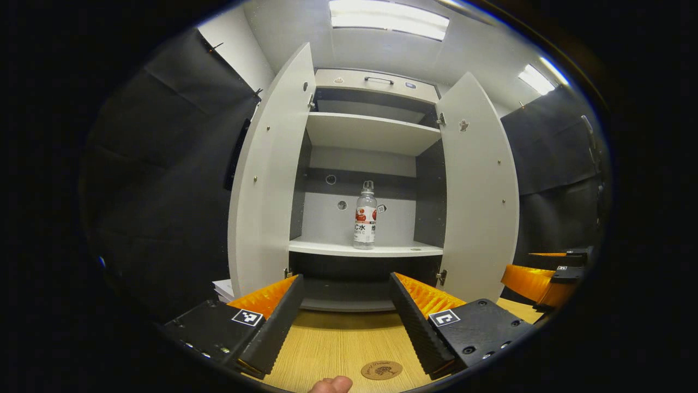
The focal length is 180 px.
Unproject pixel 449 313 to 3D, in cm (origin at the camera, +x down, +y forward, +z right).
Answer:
(7.1, 6.4, 5.6)

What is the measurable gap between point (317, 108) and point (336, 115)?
0.724ft

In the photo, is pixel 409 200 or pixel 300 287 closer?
pixel 300 287

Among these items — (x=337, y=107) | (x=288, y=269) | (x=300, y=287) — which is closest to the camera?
(x=300, y=287)

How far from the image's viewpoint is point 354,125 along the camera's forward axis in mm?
547

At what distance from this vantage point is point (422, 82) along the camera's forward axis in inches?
21.16

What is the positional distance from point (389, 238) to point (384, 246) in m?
0.17

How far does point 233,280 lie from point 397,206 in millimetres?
674

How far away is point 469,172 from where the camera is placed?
37.3 cm

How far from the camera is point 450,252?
41.7 cm

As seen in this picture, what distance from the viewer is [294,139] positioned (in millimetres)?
397

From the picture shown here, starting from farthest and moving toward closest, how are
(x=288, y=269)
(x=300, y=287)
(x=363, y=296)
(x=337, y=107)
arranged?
1. (x=337, y=107)
2. (x=363, y=296)
3. (x=288, y=269)
4. (x=300, y=287)

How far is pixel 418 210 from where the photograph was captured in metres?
0.70

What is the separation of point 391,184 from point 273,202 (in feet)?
1.81

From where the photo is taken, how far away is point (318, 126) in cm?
57.1

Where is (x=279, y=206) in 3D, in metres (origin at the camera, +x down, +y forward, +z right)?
(0.016, 0.337, -0.140)

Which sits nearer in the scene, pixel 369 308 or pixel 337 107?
pixel 369 308

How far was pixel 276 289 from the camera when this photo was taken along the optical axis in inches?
4.57

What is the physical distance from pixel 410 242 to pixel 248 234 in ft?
2.25

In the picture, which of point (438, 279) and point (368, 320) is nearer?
point (438, 279)

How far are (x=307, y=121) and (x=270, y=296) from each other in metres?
0.58

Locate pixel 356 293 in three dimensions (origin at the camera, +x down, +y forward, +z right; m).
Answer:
(0.375, 0.525, 0.029)

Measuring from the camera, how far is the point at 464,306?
0.07m
